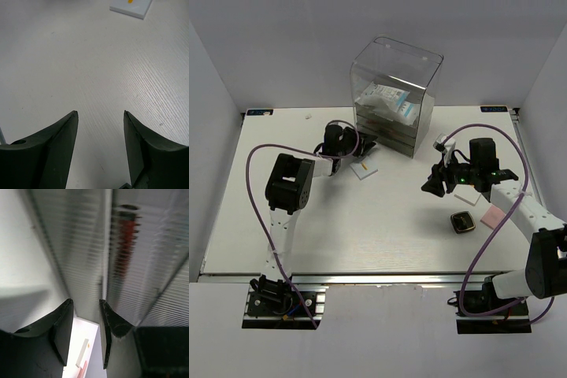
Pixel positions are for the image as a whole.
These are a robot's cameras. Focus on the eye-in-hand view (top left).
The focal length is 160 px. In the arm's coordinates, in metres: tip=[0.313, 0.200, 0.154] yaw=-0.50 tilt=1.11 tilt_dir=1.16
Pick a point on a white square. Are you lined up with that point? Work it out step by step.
White square: at (132, 8)
Spot straight below the gripper: (117, 123)
Offset right in the picture ≈ 0.033 m
Offset up in the picture ≈ 0.225 m
Picture right, in the arm's axes = (cos(yaw), sin(yaw)) = (cos(-0.50), sin(-0.50)) = (0.878, -0.479)
Picture up, in the arm's axes = (-sin(yaw), cos(yaw)) = (0.479, 0.878)
Move = offset right · picture right + offset up · picture up = 0.033 · (0.878, -0.479) + 0.225 · (0.479, 0.878) = (0.137, 0.182) m
Goal = tip + move = (0.313, 0.200) + (0.137, 0.182) = (0.450, 0.382) m
Length of the move = √(0.137² + 0.182²) = 0.228 m
Lined up (within 0.02 m)? 0.228 ≥ 0.02, so no
